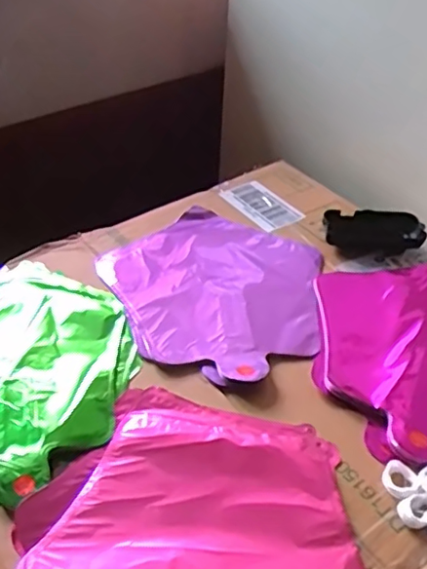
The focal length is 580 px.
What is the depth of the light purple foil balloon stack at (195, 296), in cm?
61.5
